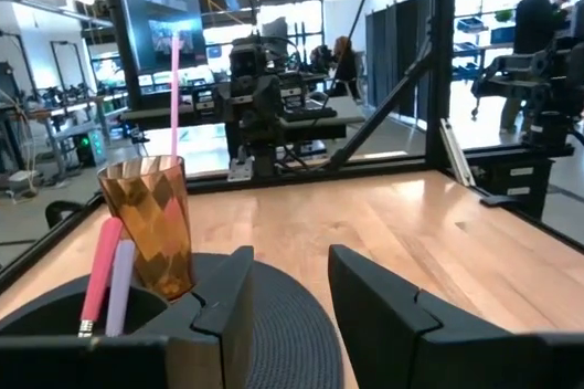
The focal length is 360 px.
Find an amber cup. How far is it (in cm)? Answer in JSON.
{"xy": [144, 181], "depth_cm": 34.5}
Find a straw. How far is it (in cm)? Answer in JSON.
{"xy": [176, 74], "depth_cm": 37.6}
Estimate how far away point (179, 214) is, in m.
0.379
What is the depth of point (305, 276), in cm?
43.4
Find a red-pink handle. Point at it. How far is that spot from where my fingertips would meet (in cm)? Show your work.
Where the fingertips would meet: pixel (289, 257), depth ≈ 11.0 cm
Red-pink handle: pixel (112, 228), depth ≈ 33.6 cm
Forward = object depth - fingertip depth = 33.6 - 11.0 = 22.6 cm
Right of the fingertips ≈ -14.6 cm
Down from the fingertips ≈ 1.2 cm
Distance = sqrt(forward^2 + right^2 + down^2) = sqrt(22.6^2 + (-14.6)^2 + 1.2^2) = 26.9 cm
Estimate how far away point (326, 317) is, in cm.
35.8
